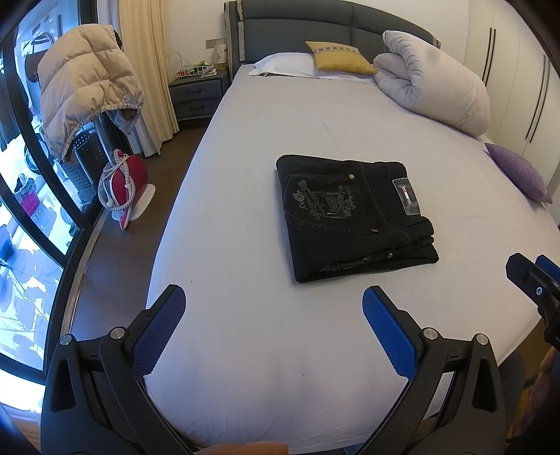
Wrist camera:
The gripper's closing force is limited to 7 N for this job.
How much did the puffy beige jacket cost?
Can't tell from the photo.
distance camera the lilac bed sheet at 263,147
45.5 cm.
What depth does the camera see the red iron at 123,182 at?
113.5 cm.
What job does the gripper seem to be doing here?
It seems to be folding a dark piece of clothing on the bed.
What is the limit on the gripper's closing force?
The closing force is limited to 7 N.
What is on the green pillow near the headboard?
That pillow is yellow, with a dark pattern.
